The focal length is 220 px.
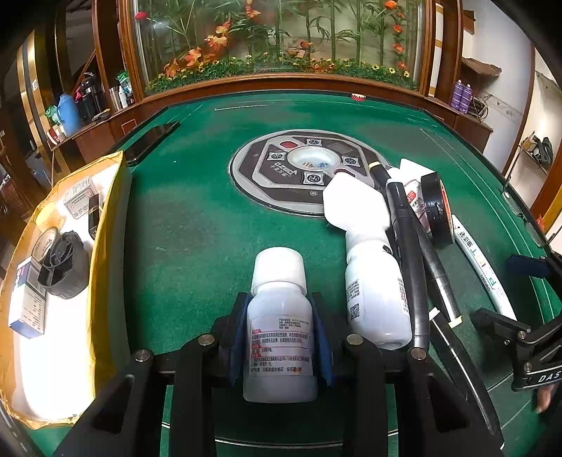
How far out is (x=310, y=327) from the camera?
94mm

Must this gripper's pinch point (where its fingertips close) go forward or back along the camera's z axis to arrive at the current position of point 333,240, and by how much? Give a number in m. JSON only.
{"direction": "forward", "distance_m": 0.029}

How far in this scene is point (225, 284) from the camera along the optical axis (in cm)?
13.9

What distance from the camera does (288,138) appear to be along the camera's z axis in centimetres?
27.6

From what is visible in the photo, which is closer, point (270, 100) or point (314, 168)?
point (314, 168)

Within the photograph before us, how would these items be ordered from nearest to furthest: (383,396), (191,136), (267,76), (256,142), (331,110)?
(383,396)
(256,142)
(191,136)
(331,110)
(267,76)

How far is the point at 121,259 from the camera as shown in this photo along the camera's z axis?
144mm

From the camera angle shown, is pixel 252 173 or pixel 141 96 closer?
pixel 252 173

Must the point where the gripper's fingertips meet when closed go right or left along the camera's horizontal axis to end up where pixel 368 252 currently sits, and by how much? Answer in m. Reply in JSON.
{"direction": "right", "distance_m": 0.052}

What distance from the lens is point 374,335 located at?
0.086m

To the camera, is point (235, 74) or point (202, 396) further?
point (235, 74)

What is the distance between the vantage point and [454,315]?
0.101 metres

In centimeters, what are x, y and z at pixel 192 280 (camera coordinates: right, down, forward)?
(-6.0, 2.6, 14.1)

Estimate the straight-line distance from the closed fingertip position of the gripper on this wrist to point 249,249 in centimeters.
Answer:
4.5

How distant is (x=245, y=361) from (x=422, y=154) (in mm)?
358

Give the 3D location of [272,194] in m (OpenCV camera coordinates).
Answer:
(-0.005, -0.045, 0.196)

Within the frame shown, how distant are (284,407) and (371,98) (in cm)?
67.5

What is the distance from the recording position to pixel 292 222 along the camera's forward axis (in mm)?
172

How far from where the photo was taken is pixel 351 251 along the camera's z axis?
0.124 meters

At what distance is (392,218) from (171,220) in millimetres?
182

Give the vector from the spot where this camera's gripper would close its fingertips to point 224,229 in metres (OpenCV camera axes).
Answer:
(-0.043, -0.046, 0.040)

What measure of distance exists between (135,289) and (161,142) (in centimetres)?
29.0

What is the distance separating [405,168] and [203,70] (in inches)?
50.68

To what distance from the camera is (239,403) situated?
0.091 metres

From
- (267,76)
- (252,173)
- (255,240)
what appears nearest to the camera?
(255,240)

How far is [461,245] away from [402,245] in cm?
9.7

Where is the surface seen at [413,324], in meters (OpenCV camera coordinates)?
(0.073, 0.044, 0.093)
